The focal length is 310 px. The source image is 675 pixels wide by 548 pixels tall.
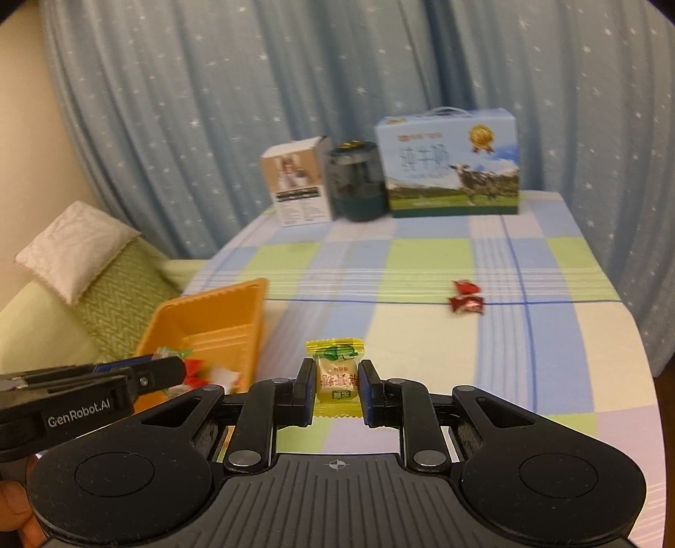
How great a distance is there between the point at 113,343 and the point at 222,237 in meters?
0.627

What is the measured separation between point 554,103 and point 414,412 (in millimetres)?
812

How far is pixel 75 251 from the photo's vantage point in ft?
2.860

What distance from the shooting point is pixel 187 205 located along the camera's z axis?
1.158 m

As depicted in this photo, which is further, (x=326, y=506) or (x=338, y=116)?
(x=338, y=116)

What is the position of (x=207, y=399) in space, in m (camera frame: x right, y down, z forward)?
(-0.038, 0.031, 0.081)

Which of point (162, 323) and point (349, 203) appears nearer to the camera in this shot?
point (162, 323)

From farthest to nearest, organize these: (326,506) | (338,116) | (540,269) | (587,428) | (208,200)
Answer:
(208,200) → (338,116) → (540,269) → (587,428) → (326,506)

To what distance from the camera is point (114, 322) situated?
976mm

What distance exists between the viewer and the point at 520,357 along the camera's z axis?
12.93 inches

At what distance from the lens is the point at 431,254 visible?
527 mm

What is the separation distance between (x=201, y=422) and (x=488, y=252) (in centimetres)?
52.5

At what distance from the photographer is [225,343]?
0.477 metres

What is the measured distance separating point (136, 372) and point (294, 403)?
0.322 ft

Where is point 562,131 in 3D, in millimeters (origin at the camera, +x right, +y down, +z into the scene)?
(548, -392, 552)

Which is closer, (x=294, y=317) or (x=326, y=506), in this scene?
(x=326, y=506)

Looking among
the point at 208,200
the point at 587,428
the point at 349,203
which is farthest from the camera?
the point at 208,200

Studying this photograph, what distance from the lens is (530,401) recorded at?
11.09 inches

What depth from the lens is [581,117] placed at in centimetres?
51.0

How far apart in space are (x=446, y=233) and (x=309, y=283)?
0.274 m

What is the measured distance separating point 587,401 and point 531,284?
208 mm

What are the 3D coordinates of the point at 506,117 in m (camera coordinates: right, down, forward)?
(0.311, -0.321, 0.455)

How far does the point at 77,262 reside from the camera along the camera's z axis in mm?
858
